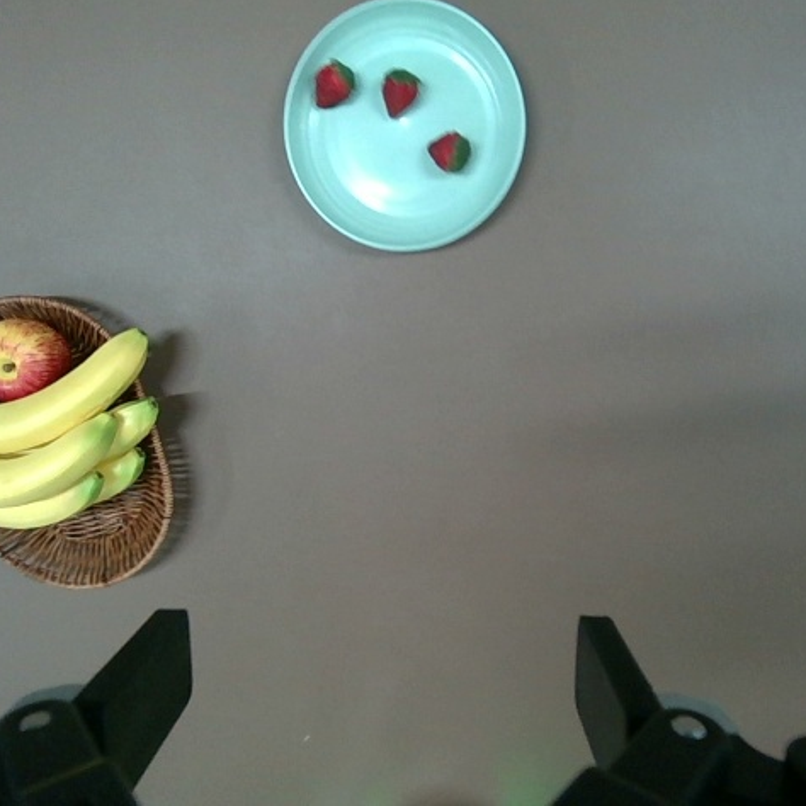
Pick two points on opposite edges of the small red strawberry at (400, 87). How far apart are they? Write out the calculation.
True size ≈ 3.4 cm
Opposite edges: (388, 111), (408, 72)
Size in the image = √((408 - 388)² + (111 - 72)²) = 44 px
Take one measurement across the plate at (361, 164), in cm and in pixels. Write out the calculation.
True size ≈ 19.9 cm
Opposite edges: (284, 123), (524, 123)
Size in the image = 524 - 284 = 240 px
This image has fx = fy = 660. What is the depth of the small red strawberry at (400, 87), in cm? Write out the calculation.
Depth = focal length × true size / size in the image = 660 × 3.4 / 44 = 51.0 cm
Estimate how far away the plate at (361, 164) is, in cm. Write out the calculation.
Depth = focal length × true size / size in the image = 660 × 19.9 / 240 = 54.7 cm
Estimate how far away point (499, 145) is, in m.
0.549
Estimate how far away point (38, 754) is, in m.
0.098
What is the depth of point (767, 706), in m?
0.646
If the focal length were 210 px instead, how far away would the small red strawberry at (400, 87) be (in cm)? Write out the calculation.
Depth = focal length × true size / size in the image = 210 × 3.4 / 44 = 16.2 cm
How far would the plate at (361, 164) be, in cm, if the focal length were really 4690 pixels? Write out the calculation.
Depth = focal length × true size / size in the image = 4690 × 19.9 / 240 = 388.9 cm
